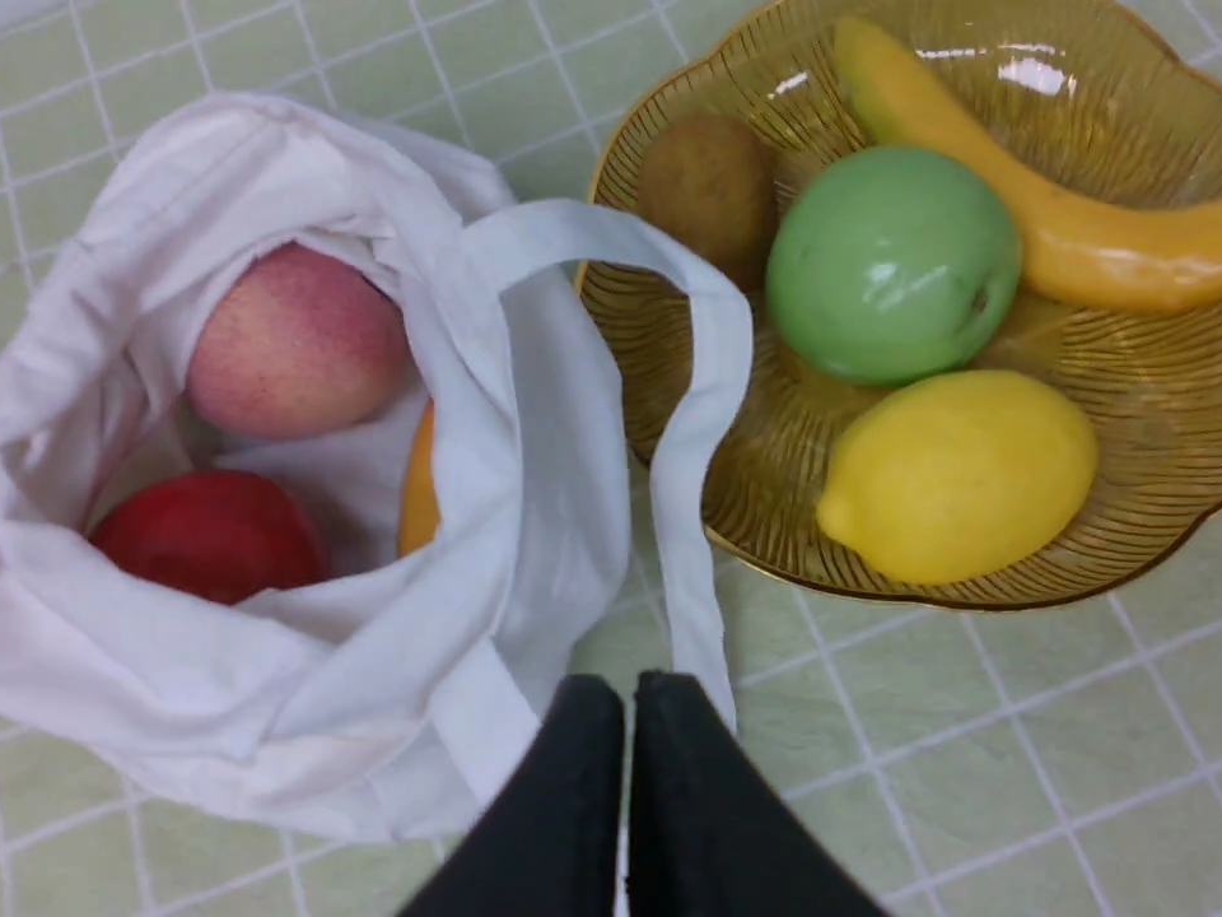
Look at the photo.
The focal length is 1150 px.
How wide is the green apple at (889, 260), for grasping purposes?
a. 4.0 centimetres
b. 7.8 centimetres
b. 7.8 centimetres
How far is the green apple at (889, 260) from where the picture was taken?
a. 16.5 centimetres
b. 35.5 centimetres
b. 35.5 centimetres
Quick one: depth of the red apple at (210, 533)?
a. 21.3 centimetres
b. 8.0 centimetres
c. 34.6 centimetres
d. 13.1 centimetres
c. 34.6 centimetres
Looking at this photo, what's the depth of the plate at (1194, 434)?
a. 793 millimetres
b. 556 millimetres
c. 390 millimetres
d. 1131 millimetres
c. 390 millimetres
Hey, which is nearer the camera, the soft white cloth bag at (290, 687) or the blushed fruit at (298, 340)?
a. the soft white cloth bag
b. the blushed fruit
a. the soft white cloth bag
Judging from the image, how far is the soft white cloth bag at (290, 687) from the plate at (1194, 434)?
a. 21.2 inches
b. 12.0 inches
b. 12.0 inches
